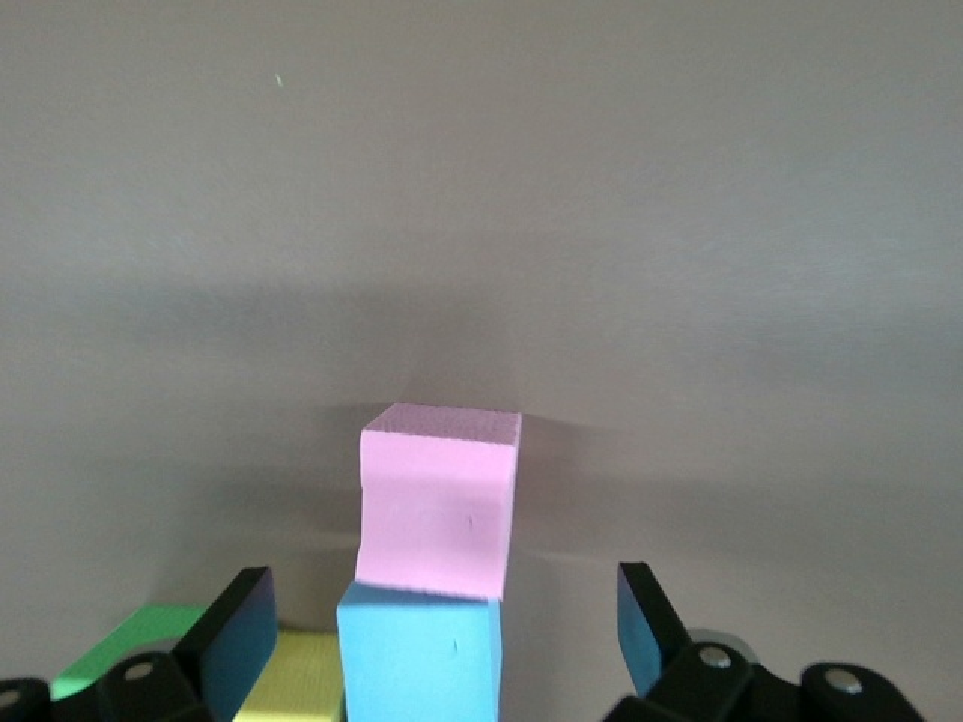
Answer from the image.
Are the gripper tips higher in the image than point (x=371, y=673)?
Yes.

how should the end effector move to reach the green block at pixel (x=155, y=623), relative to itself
0.153 m to the left, 0.084 m down, 0.117 m forward.

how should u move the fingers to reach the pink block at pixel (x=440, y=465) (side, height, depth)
0.005 m to the left, 0.016 m up, 0.053 m forward.

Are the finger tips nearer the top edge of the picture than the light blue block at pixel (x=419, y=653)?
Yes.

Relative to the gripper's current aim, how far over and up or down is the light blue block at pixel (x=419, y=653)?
0.015 m to the left, 0.061 m down.

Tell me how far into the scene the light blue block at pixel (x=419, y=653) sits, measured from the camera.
Approximately 0.228 m.

